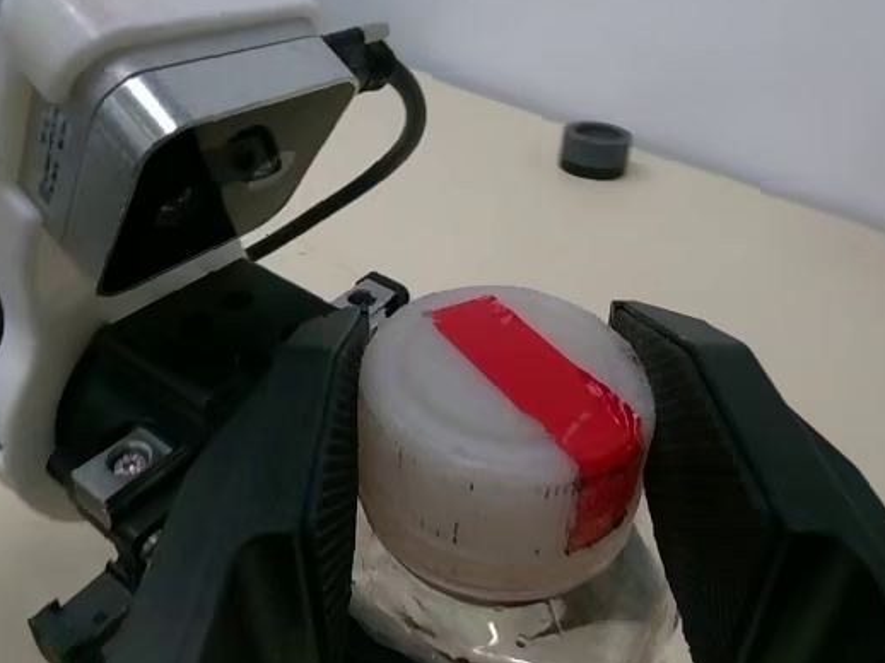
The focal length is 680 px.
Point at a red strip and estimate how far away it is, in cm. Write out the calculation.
Position in the image: (527, 400)
Endpoints: (493, 296), (619, 513)
Span in pixels = sqrt((619 - 493)**2 + (513 - 296)**2) = 251 px
Actual span ~ 3.1 cm
Distance = focal length * actual span / span in pixels = 680 * 3.1 / 251 = 8.4 cm
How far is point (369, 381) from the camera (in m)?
0.085
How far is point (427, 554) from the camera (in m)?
0.083
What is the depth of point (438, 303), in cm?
9.6
